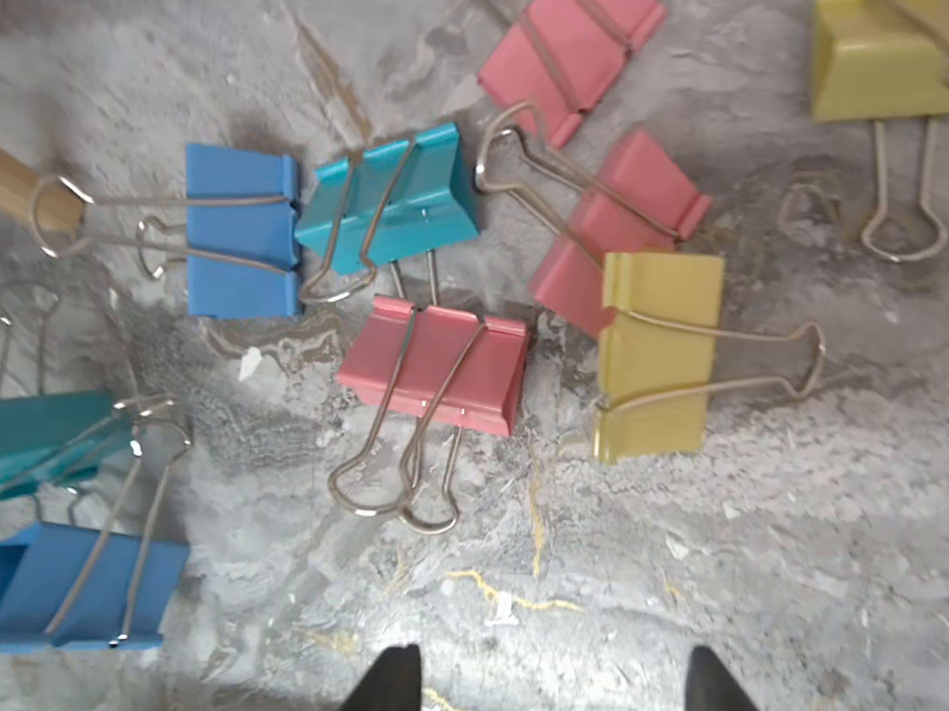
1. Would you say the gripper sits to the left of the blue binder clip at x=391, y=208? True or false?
False
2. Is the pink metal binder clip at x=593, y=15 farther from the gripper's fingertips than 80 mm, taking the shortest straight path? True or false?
True
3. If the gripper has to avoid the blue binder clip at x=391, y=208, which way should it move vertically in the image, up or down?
down
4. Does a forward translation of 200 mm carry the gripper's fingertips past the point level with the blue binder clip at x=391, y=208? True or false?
True
